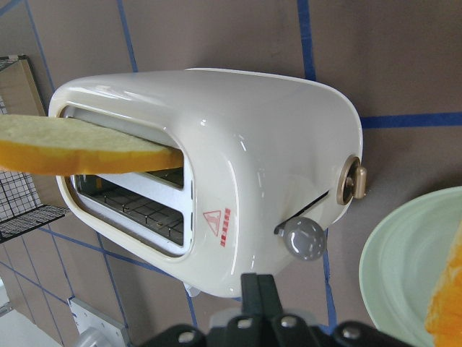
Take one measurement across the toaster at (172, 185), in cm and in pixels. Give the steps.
Actual span ≈ 25.6 cm
Opposite edges: (61, 193), (365, 172)
Span in the image = √((365 − 61)² + (193 − 172)²) = 305 px
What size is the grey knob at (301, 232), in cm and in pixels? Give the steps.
Actual span ≈ 2.3 cm
Opposite edges: (294, 218), (314, 258)
Span in the image = √((314 − 294)² + (258 − 218)²) = 45 px
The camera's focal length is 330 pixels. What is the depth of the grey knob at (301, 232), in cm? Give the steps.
Distance = focal length × actual span ÷ span in the image = 330 × 2.3 ÷ 45 = 16.9 cm
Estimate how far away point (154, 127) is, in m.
0.202
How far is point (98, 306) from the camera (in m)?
0.810
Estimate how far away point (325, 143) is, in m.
0.228
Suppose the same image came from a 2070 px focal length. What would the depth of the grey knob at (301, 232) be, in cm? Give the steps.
Distance = focal length × actual span ÷ span in the image = 2070 × 2.3 ÷ 45 = 105.8 cm
